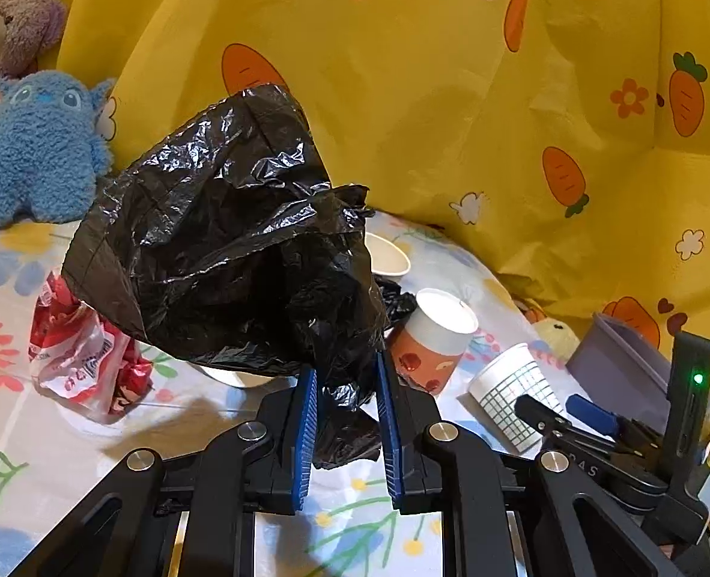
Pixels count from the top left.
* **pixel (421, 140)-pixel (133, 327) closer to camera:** Pixel (133, 327).
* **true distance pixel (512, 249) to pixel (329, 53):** 481 millimetres.
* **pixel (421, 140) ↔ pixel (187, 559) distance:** 492 millimetres.
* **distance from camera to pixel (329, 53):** 415 millimetres.
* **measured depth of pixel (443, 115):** 423 millimetres.
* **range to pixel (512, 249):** 659 millimetres.
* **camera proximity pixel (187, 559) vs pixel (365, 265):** Pixel (187, 559).
